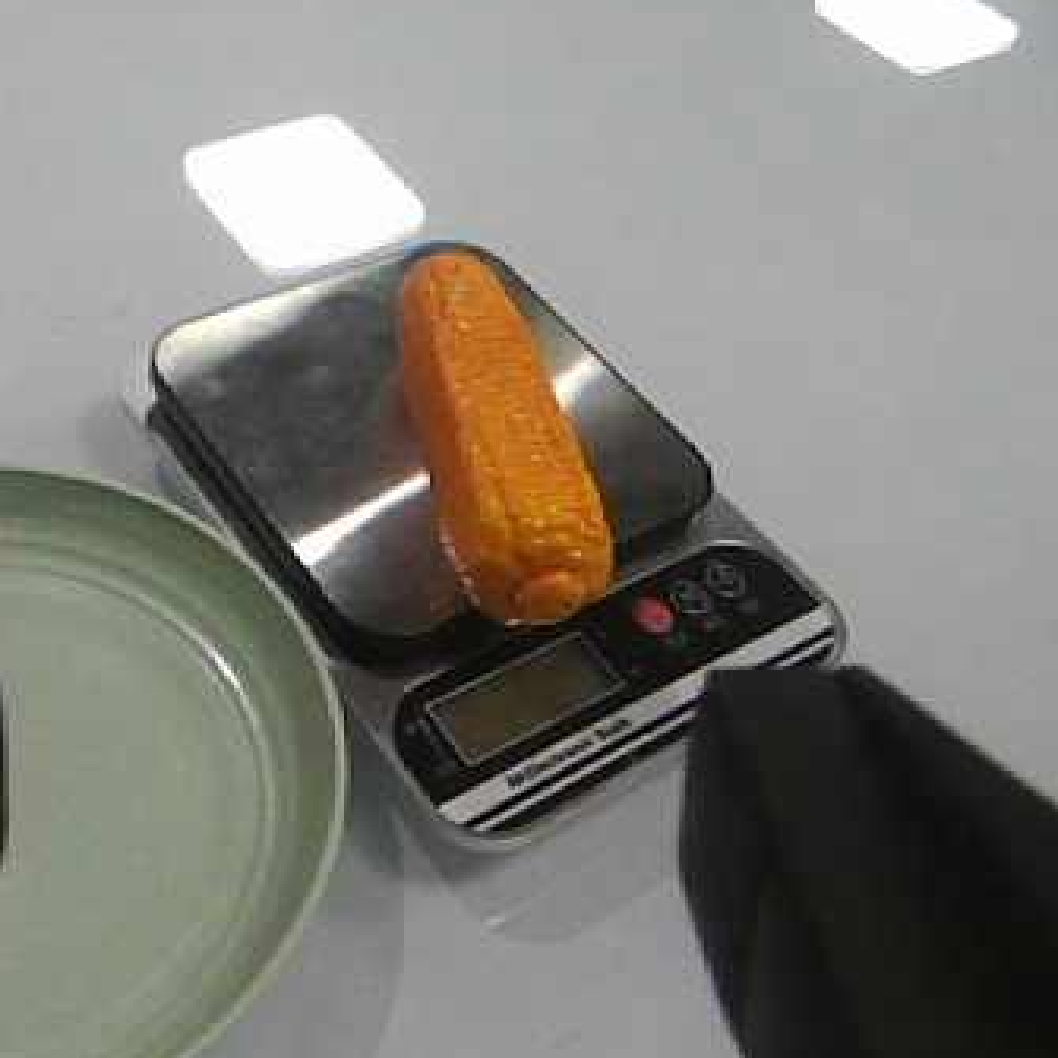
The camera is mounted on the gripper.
Looking at the corn at (513, 481), how wide is it (meters)?
Answer: 0.039
Work out how far the plate at (168, 690) is from the camera's viewpoint. Measure in meters.
Answer: 0.427
the depth at the scale at (273, 412) (meters)?
Answer: 0.466
How far back from the lens is the corn at (513, 481) (meters)?
Answer: 0.403
Give an estimate of the distance between the plate at (168, 690) and the scale at (273, 412). Measure in meters.
Answer: 0.090
